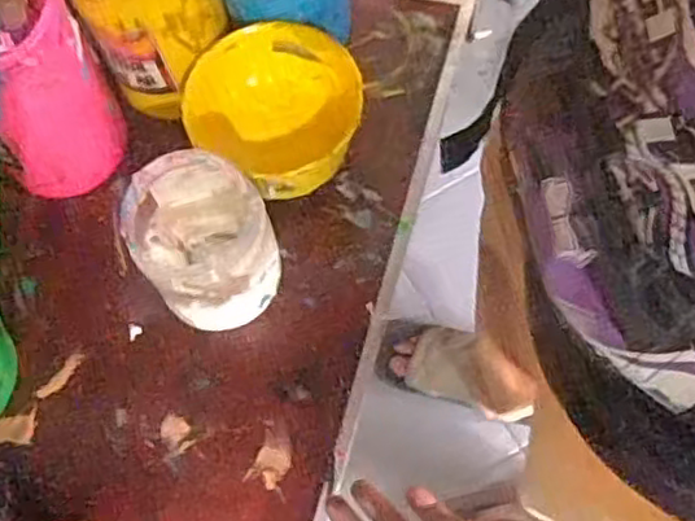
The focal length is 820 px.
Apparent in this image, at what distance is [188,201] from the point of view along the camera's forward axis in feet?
1.745

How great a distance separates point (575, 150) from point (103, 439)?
0.340m

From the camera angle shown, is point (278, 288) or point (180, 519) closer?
point (180, 519)

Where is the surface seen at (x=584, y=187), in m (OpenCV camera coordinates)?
(0.095, -0.029, 0.342)

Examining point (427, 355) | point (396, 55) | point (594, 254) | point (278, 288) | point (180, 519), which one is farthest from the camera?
point (427, 355)

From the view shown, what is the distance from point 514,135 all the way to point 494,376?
2.058 feet

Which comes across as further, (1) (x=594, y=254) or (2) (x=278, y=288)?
(2) (x=278, y=288)

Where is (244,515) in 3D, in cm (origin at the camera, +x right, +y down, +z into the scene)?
(-6.3, 15.6, 49.0)

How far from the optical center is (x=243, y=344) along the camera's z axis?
534mm

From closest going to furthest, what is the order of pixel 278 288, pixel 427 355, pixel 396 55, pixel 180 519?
pixel 180 519
pixel 278 288
pixel 396 55
pixel 427 355

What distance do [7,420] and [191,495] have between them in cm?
13.3

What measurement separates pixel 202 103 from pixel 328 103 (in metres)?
0.086

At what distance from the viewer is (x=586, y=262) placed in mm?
349

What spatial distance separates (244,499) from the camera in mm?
494

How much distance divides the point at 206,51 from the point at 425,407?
776 mm

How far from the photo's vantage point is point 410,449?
119.4 centimetres

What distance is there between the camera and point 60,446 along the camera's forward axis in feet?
1.672

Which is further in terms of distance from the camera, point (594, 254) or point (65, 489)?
point (65, 489)

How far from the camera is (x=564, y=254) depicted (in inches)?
13.82

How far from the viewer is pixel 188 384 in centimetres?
52.6

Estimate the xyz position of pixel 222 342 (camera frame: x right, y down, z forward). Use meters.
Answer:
(-0.083, 0.055, 0.534)

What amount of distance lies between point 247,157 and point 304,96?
61 mm

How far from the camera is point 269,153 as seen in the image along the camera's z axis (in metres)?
0.563
